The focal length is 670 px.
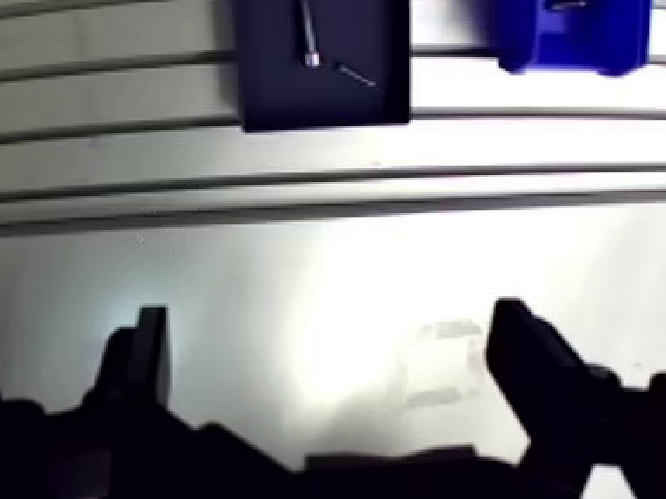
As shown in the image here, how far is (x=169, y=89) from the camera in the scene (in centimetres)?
47.6

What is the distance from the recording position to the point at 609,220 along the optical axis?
0.580 meters

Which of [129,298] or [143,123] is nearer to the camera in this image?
[143,123]

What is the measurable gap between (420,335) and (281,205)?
7.03 inches

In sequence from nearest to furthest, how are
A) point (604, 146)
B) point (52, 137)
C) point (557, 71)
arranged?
point (52, 137)
point (557, 71)
point (604, 146)

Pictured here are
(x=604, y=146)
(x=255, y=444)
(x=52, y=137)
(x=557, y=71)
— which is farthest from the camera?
(x=255, y=444)

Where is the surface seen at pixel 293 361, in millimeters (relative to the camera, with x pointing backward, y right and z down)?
(-593, -34, 100)

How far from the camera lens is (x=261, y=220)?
0.526m

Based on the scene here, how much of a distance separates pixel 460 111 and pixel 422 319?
186mm

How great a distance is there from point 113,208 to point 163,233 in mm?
46

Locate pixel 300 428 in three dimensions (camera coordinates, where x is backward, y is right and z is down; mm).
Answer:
(-631, -28, 174)

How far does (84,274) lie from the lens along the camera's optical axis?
1.710 ft

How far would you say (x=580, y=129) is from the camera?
1.791ft

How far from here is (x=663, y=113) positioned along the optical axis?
1.833 ft

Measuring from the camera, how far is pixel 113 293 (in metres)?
0.534

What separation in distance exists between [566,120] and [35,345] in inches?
19.80

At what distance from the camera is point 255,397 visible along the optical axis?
23.83 inches

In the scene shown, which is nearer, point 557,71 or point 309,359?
point 557,71

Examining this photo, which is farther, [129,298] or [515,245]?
[515,245]

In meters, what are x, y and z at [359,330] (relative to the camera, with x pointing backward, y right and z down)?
(-0.588, 0.024, 0.071)

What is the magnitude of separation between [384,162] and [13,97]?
0.296 metres

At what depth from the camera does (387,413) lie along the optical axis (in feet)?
2.096

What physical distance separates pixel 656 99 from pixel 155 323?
1.777 feet
